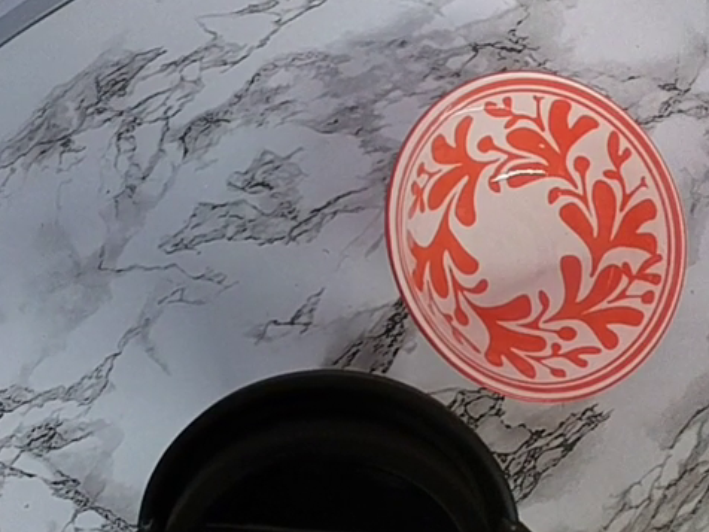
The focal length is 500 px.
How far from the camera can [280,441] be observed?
0.09 metres

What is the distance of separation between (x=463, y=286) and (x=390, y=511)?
123 mm

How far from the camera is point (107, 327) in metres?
0.21

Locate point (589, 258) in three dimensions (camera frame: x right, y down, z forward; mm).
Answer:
(99, -4, 198)

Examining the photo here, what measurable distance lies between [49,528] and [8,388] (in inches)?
2.93

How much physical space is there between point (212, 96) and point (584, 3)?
205 mm

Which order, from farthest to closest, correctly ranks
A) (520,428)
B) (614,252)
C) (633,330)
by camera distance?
(520,428) → (614,252) → (633,330)

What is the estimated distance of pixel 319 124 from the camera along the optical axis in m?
0.22

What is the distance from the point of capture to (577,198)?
19.9 cm

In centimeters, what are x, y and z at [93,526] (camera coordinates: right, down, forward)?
(-12.6, 12.5, 19.7)

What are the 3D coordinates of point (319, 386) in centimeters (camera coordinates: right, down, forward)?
(-0.7, 2.4, 10.0)

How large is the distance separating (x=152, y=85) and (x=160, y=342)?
0.12 m

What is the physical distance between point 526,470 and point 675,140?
187 mm

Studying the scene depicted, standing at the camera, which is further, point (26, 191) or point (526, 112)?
point (26, 191)

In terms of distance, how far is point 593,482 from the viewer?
0.686 ft

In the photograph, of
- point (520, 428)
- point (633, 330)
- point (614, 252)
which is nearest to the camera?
point (633, 330)

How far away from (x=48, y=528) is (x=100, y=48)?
0.812 ft

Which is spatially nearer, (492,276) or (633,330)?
(633,330)

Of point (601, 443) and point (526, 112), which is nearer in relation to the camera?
point (526, 112)

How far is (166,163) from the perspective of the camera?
0.709 feet

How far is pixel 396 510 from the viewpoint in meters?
0.09

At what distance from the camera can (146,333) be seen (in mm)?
208

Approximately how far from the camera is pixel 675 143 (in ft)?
0.75
